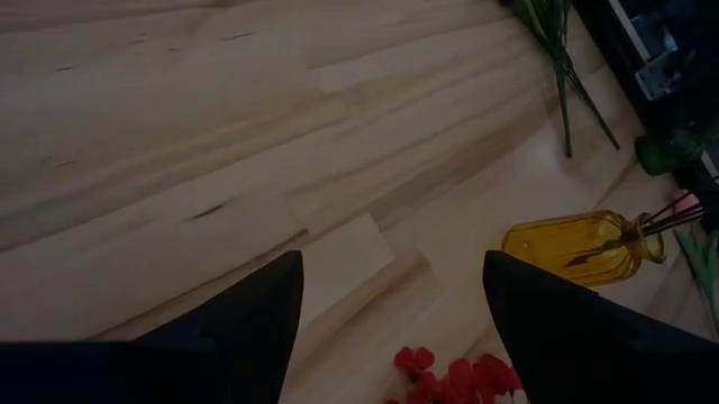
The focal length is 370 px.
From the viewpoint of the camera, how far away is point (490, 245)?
33.1 cm

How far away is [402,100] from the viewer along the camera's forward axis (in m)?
0.328

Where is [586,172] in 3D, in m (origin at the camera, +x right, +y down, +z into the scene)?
(0.280, -0.041, 0.449)

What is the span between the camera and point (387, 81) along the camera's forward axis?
326 mm

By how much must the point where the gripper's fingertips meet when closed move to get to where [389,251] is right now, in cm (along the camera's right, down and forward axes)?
(1.1, 1.6, 16.7)

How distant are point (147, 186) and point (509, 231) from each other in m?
0.294

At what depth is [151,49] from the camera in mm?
231

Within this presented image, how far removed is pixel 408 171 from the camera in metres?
0.308

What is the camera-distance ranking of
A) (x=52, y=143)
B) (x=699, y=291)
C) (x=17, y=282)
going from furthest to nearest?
1. (x=699, y=291)
2. (x=52, y=143)
3. (x=17, y=282)

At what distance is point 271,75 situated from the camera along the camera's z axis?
0.269 meters

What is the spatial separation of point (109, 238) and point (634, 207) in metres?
0.580

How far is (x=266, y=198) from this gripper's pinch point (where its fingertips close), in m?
0.153

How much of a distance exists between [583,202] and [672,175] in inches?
11.02

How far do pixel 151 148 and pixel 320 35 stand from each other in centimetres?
16.6

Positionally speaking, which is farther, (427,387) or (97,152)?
(427,387)

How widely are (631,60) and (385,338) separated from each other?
2.049ft

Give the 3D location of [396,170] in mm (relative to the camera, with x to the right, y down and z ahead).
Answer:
(28, -29, 302)

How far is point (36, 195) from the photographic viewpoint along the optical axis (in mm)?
183

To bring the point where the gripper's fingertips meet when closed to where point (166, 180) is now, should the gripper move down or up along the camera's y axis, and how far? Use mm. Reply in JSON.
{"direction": "up", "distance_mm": 34}

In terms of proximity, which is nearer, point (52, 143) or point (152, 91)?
point (52, 143)

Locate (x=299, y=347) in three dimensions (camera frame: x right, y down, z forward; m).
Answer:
(-0.039, 0.089, 0.226)

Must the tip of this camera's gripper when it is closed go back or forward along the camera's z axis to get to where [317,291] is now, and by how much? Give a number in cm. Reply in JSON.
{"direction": "forward", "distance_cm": 13.1}

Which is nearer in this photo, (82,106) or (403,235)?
(82,106)

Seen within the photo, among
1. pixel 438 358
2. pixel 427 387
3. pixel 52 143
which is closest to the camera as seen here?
pixel 52 143

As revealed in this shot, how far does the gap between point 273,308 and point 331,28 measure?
0.289 m

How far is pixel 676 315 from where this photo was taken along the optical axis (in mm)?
458

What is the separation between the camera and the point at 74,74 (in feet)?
0.677
